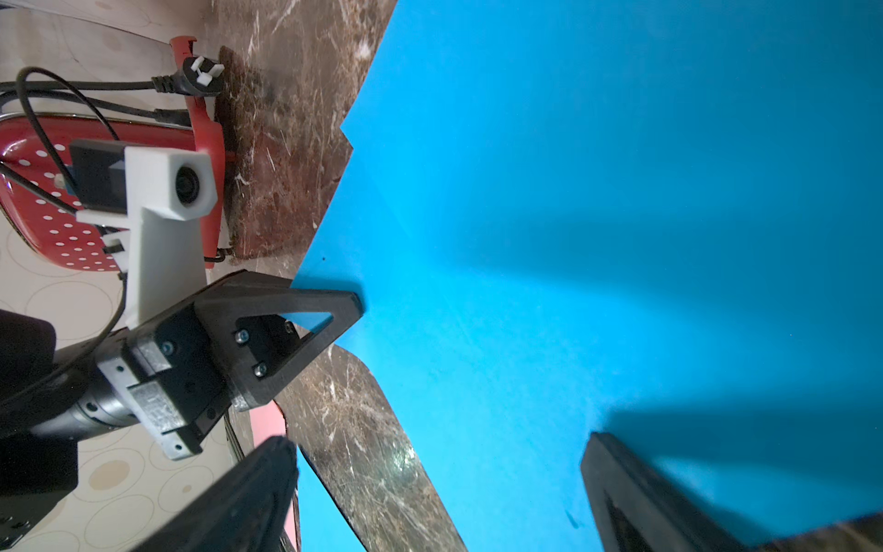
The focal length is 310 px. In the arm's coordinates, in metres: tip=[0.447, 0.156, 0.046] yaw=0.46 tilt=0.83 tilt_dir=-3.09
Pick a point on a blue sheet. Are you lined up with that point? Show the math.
Blue sheet: at (599, 232)
Spot straight below the gripper: (506, 404)
Offset right in the picture ≈ 0.028 m
Offset up in the picture ≈ 0.062 m
Picture right, in the arm's axes = (cos(yaw), sin(yaw)) = (cos(0.46), sin(0.46)) = (0.896, 0.444)
Picture up, in the arm's axes = (-sin(yaw), cos(yaw)) = (-0.444, 0.896)
Move = offset right × picture right + offset up × picture up = 0.028 × (0.896, 0.444) + 0.062 × (-0.444, 0.896) = (-0.002, 0.068) m
New position = tip + move = (0.447, 0.156) + (-0.002, 0.068) = (0.445, 0.224) m
Distance to move = √((-0.002)² + 0.068²) = 0.068 m
Lined up (within 0.02 m)? 0.068 ≥ 0.02, so no
